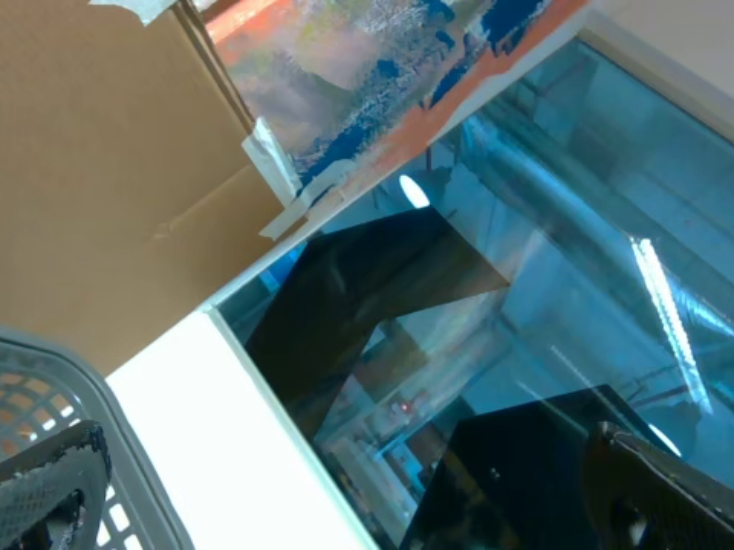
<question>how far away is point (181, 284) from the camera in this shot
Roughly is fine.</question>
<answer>approx. 78 cm</answer>
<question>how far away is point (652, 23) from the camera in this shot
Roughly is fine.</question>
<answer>approx. 93 cm</answer>
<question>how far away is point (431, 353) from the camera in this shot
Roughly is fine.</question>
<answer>approx. 84 cm</answer>
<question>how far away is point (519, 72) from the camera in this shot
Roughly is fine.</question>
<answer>approx. 97 cm</answer>
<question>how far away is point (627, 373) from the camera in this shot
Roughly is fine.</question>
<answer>approx. 249 cm</answer>
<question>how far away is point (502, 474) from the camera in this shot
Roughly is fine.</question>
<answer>approx. 76 cm</answer>
